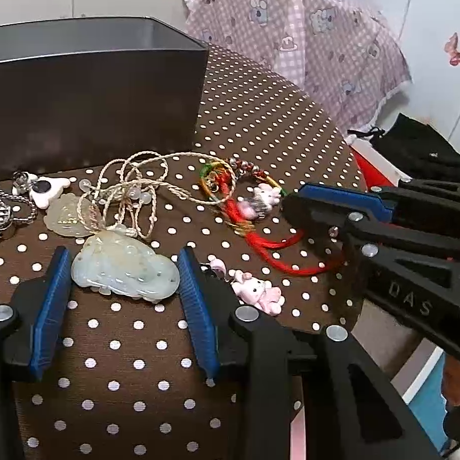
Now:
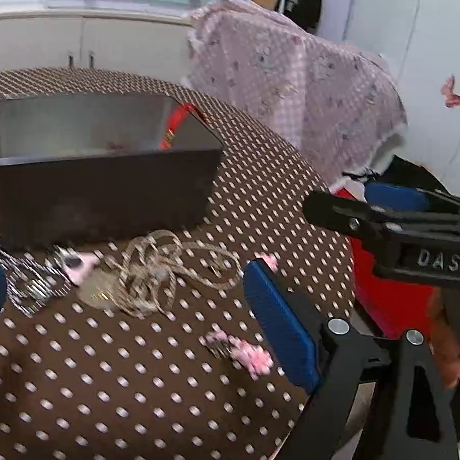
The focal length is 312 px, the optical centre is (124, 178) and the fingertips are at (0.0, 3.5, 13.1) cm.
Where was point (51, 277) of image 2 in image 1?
[16, 205]
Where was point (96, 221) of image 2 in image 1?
[72, 146]
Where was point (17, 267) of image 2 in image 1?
out of view
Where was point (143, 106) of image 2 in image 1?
[121, 27]
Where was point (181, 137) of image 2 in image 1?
[161, 45]
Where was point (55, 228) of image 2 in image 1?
[24, 152]
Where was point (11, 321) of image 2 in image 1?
out of view
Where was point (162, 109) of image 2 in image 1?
[143, 30]
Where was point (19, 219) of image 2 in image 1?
out of view
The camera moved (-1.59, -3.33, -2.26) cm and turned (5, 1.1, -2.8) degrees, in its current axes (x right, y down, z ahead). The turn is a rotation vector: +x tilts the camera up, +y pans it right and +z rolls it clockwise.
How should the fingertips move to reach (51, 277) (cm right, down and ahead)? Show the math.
Same point in image 1: (16, 205)
Lens distortion: too large to triangulate
Depth by eye ≈ 17.0 cm
Right of the camera ≈ -4.2 cm
Down from the camera ≈ 5.7 cm
Offset = (right, down, depth) - fingertips = (-4.2, 5.7, 17.0) - (0.0, 3.5, 13.1) = (-4.2, 2.2, 3.9) cm
If I closed now, would that point be between the fingertips? no
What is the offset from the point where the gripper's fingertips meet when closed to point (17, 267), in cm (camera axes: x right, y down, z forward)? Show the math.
Same point in image 1: out of view, so can't triangulate
Depth by eye ≈ 17.2 cm
Right of the camera ≈ -6.4 cm
Down from the camera ≈ 5.3 cm
Offset = (right, down, depth) - fingertips = (-6.4, 5.3, 17.2) - (0.0, 3.5, 13.1) = (-6.4, 1.8, 4.1) cm
If I closed now, would that point be between the fingertips? no
